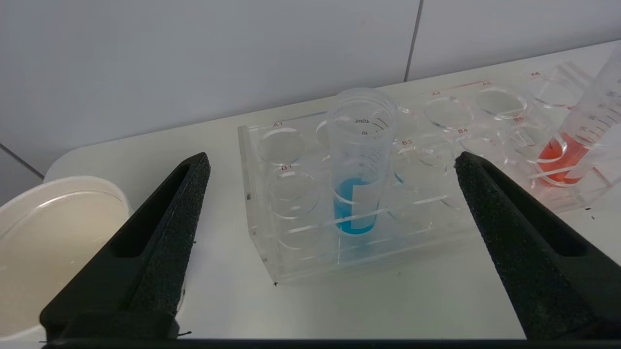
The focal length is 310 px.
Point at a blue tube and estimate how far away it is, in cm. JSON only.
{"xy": [357, 204], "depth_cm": 17.2}
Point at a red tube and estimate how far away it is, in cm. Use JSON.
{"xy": [569, 153], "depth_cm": 19.2}
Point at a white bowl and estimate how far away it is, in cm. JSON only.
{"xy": [53, 238], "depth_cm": 18.0}
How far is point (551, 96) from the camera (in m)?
0.214
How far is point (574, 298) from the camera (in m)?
0.065
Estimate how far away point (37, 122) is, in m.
0.289
